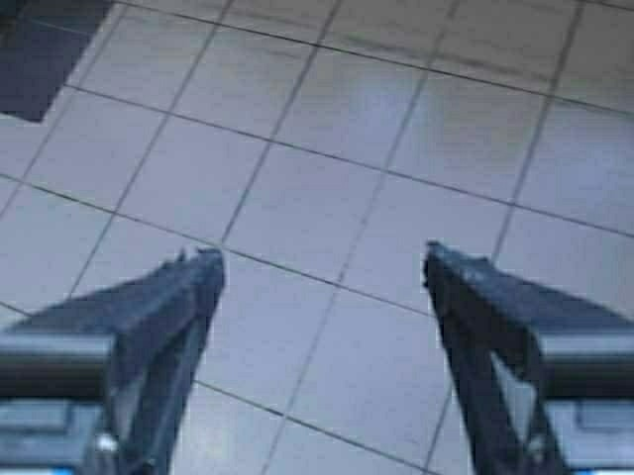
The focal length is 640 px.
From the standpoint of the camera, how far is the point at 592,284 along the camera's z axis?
1.277 meters

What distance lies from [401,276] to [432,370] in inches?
7.95

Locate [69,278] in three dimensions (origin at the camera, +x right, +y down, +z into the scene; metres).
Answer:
(-0.620, 0.133, 1.422)

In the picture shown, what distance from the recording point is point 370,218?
54.68 inches

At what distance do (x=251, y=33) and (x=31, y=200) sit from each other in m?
0.666

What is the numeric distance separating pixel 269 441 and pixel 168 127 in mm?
766

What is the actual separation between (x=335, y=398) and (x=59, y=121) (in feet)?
3.137

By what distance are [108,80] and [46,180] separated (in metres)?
0.292

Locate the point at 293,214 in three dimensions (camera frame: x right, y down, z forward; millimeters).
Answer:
(-118, -12, 1413)

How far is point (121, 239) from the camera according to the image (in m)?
1.434

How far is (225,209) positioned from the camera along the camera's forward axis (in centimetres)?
143.3

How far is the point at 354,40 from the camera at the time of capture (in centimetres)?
154.2

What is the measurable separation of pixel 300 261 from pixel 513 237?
1.477 ft

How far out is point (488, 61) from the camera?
4.780 ft

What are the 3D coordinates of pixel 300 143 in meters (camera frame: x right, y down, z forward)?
(-0.107, -0.174, 1.474)

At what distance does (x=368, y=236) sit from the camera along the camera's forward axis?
1.373 m

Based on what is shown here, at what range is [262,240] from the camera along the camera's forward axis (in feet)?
4.581

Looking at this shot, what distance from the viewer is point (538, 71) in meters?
1.426
